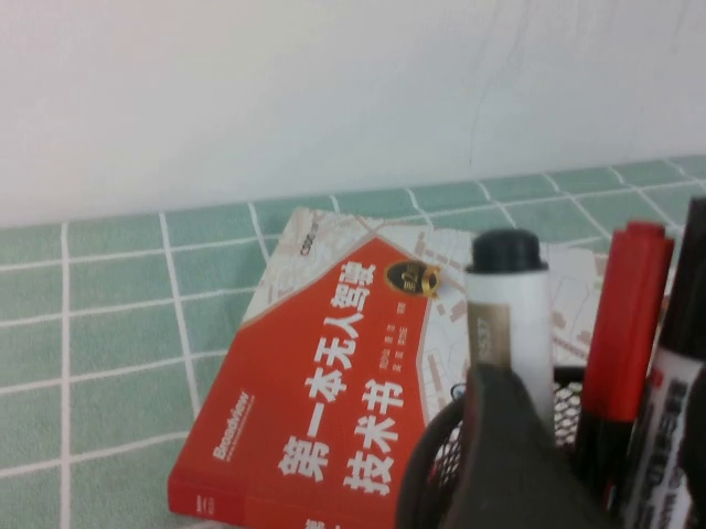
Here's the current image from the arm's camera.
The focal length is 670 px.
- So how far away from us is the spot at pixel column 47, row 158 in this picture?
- Approximately 34.9cm.
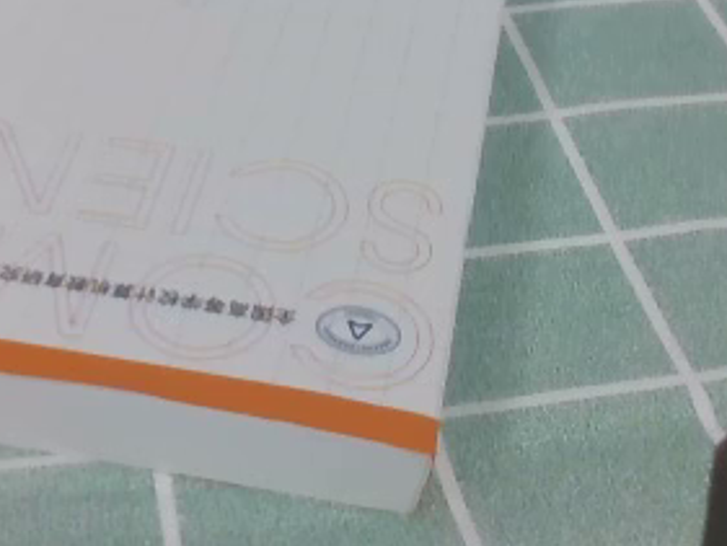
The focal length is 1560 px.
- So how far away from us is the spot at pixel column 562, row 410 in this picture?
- Approximately 28.4cm.
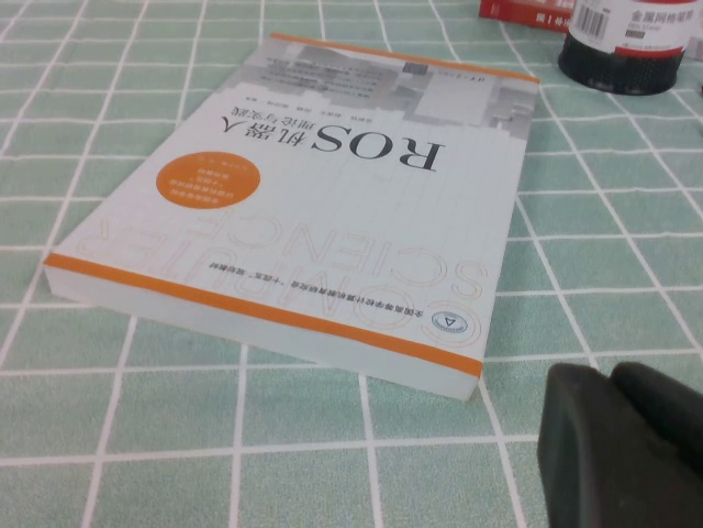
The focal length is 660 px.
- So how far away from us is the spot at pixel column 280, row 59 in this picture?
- Approximately 44.8cm.
